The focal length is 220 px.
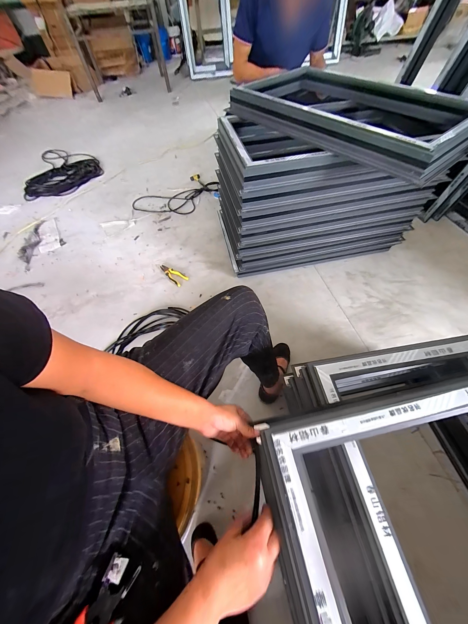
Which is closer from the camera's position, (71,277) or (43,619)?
(43,619)

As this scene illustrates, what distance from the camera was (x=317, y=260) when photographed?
1214mm

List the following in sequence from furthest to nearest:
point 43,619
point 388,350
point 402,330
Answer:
1. point 402,330
2. point 388,350
3. point 43,619

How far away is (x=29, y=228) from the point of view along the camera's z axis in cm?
144.3

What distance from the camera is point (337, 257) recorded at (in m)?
1.23

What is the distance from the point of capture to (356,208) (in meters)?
0.99

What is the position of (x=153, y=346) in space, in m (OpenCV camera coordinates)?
(-0.170, 0.073, 0.473)

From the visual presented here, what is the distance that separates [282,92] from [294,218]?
74.4 centimetres

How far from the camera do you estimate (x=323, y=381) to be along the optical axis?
516 mm

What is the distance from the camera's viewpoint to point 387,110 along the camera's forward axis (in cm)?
106.4

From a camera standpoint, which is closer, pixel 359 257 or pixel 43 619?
pixel 43 619

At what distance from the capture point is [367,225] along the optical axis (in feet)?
3.53

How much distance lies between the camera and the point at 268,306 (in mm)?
1099

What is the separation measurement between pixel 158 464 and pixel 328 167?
1.01 meters

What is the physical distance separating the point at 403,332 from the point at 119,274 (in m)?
1.45

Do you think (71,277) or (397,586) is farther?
(71,277)

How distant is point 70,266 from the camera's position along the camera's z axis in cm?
128.7

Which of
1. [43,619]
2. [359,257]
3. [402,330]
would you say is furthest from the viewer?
[359,257]

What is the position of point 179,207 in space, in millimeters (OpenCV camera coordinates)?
(-383, -730, 1562)

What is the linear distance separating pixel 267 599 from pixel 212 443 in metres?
0.42

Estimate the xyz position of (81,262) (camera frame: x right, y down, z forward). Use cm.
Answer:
(-88.3, -29.0, 130.0)

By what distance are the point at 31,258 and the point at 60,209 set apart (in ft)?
1.48

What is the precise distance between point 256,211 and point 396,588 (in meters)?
1.01
